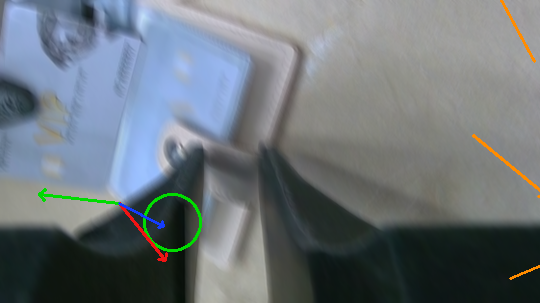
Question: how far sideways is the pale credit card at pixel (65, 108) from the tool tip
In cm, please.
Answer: left by 7.4

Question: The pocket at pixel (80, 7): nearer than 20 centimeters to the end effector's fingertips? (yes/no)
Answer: yes

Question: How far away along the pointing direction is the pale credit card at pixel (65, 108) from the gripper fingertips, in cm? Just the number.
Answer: 3.4

